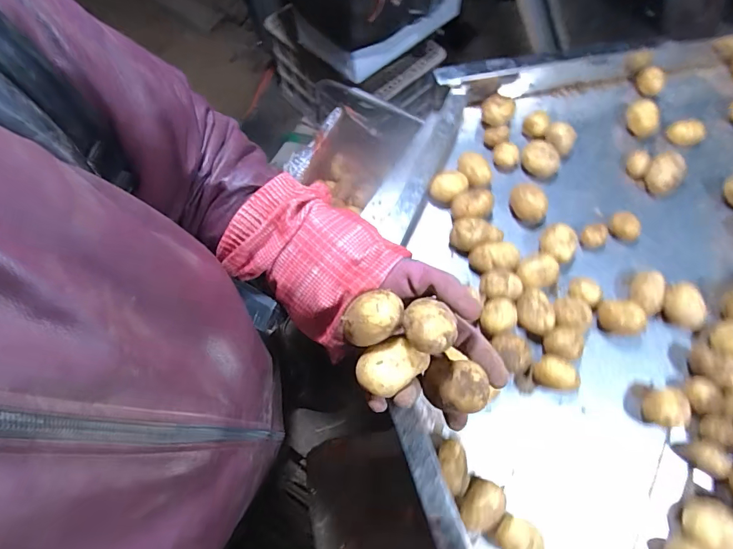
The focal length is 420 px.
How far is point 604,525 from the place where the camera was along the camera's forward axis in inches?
17.02

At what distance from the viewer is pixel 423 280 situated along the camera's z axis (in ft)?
1.081

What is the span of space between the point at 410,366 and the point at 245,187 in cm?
20.1

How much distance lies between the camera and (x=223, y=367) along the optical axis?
0.275 metres

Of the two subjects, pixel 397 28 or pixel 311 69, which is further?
pixel 311 69

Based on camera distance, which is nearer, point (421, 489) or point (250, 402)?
point (250, 402)

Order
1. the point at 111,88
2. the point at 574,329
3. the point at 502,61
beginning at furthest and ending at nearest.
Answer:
the point at 502,61 → the point at 574,329 → the point at 111,88

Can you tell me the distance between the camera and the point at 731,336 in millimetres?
447

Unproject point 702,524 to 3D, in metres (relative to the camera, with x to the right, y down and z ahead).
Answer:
(0.308, 0.230, 0.384)

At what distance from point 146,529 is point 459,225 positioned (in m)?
0.413

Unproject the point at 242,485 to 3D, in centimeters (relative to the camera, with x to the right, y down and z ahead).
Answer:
(-9.5, 16.1, 31.9)

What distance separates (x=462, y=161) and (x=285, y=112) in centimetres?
123.5

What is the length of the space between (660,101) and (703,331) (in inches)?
13.19

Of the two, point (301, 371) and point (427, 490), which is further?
point (301, 371)

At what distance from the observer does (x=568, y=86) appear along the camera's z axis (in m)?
0.619

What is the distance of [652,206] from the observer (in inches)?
21.67

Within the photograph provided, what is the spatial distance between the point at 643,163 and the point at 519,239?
0.190 metres

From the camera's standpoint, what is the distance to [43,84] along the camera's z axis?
0.193m

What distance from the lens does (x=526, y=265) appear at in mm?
486

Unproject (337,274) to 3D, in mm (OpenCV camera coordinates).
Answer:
(-24, 0, 342)

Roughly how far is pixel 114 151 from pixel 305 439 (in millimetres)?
1057

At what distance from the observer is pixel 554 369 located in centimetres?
43.9

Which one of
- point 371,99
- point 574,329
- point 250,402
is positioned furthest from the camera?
point 371,99
